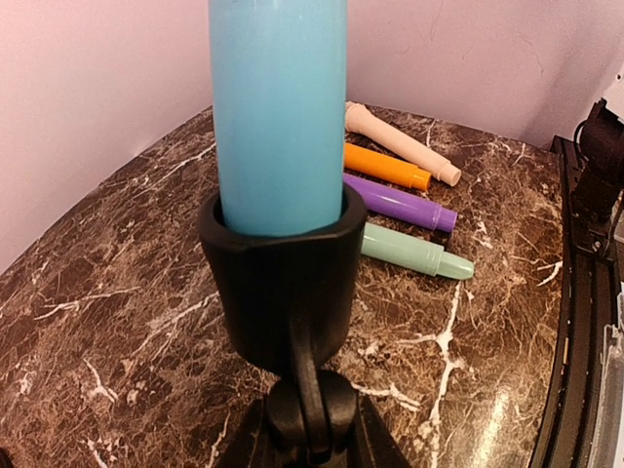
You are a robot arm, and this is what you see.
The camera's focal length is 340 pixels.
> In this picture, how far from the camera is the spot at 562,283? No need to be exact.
29 cm
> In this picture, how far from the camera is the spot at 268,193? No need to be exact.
8 cm
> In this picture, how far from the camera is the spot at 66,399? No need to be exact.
25 cm
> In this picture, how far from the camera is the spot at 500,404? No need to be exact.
22 cm
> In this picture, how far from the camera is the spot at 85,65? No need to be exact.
45 cm
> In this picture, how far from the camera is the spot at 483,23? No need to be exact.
45 cm
